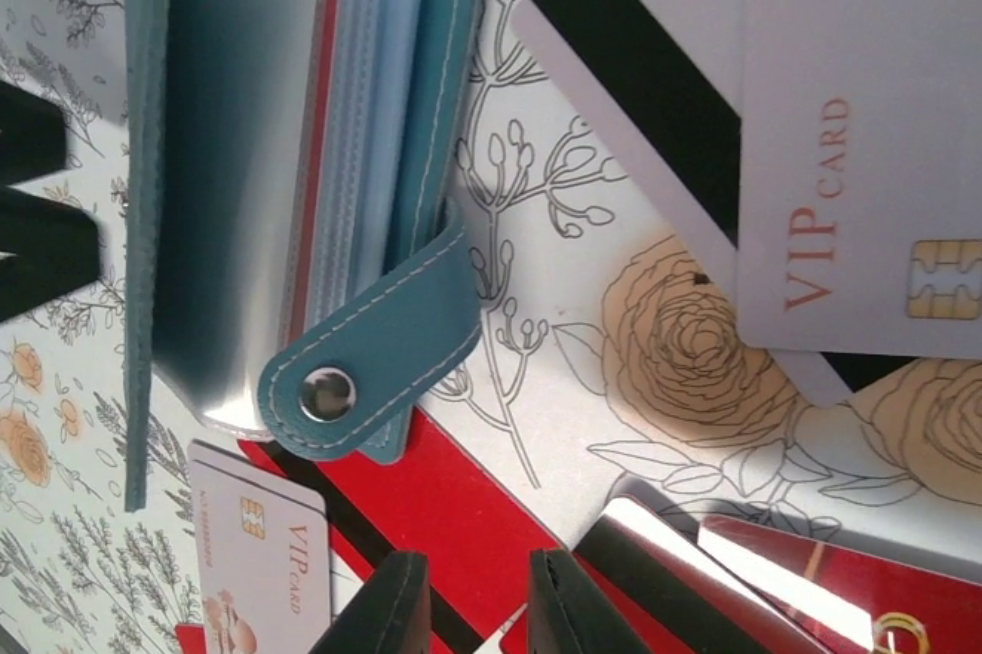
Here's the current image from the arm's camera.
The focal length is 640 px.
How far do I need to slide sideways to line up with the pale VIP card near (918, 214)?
Right: 6.0 centimeters

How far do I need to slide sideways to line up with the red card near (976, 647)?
Right: 7.6 centimeters

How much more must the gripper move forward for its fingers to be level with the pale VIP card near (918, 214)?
1.9 centimeters

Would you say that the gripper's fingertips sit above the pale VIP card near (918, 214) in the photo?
No

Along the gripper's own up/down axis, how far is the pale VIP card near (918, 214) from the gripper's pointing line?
Up: 5.2 centimeters

